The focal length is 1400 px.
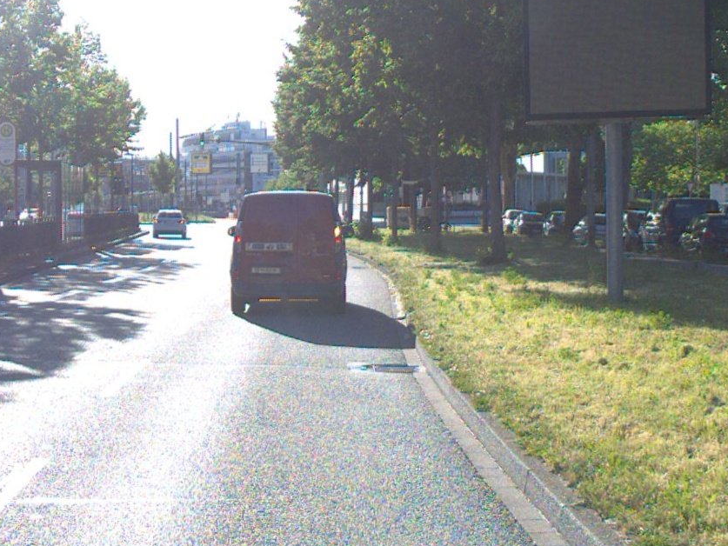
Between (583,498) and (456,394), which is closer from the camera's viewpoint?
(583,498)

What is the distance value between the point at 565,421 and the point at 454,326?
730cm

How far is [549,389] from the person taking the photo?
11.1m

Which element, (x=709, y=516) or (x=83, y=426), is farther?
(x=83, y=426)

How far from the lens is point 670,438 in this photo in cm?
886

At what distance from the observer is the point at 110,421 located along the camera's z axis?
10478 millimetres

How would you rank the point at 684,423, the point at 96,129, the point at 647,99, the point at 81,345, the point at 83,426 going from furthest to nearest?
the point at 96,129 → the point at 647,99 → the point at 81,345 → the point at 83,426 → the point at 684,423

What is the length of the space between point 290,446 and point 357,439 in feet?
1.96

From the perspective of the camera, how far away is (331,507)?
302 inches

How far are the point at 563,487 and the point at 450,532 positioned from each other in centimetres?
87

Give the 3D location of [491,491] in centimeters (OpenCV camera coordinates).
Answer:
(74, 120, 826)

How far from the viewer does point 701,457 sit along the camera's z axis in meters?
8.40

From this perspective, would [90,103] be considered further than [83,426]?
Yes

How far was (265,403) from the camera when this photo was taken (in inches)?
458

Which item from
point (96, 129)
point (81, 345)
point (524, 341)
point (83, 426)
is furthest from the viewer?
point (96, 129)

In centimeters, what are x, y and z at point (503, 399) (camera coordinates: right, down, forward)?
(103, 89, 1059)

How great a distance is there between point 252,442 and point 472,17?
28.5m

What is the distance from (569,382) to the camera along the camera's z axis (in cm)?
1149

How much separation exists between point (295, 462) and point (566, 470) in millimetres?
1836

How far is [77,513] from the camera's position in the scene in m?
7.30

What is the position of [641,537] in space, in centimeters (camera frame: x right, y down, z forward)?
(124, 113, 645)

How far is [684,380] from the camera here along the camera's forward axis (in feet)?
36.3

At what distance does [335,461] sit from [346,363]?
593 cm
